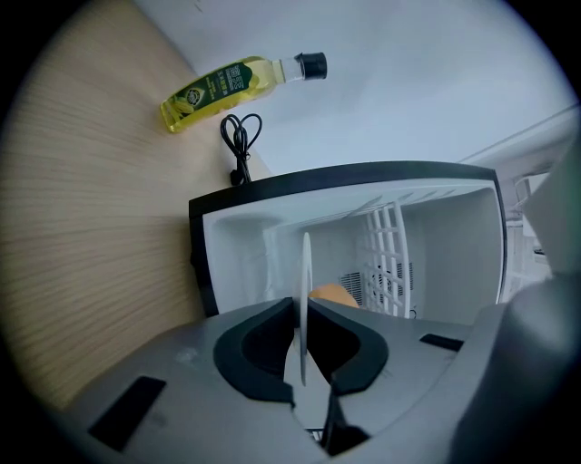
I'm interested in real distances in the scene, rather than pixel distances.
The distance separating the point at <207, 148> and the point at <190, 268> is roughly 19 cm.
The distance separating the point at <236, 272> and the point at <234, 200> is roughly 8 cm.
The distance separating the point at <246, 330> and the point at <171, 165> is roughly 19 cm.
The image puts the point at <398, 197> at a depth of 13 cm.
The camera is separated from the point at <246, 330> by 6 cm.
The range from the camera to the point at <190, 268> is 14 cm.
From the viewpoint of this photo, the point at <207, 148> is 19 cm away.
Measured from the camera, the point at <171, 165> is 12 cm away.
